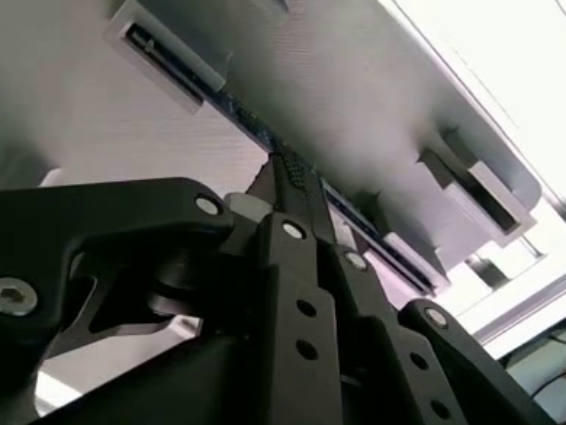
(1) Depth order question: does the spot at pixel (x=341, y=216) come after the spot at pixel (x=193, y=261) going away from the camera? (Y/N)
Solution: Y
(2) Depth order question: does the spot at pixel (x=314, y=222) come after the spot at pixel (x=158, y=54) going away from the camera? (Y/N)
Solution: N
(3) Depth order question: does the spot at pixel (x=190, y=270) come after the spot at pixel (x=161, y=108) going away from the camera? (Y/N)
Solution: N
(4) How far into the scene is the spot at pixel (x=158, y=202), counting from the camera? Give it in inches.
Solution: 4.4 inches
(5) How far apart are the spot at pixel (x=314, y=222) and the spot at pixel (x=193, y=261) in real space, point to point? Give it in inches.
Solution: 1.5 inches
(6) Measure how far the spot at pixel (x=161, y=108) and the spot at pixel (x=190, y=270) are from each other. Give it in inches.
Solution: 3.8 inches
